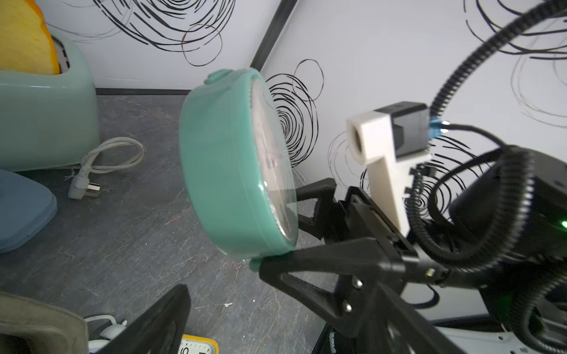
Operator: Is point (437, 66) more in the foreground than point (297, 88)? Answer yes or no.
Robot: yes
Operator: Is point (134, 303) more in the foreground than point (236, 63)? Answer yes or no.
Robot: yes
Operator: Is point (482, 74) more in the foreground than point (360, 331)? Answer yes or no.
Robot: no
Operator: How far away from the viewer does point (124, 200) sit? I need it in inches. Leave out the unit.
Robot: 14.5
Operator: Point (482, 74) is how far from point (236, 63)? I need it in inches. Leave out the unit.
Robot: 26.2
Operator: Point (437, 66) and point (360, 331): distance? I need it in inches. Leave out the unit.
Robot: 22.1
